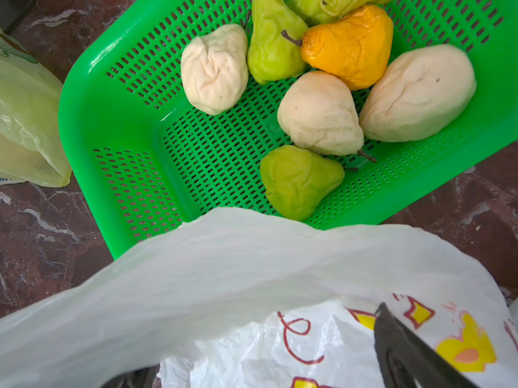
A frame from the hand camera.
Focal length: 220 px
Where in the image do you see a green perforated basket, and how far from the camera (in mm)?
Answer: (104, 111), 238 mm
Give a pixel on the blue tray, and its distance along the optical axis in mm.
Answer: No blue tray visible.
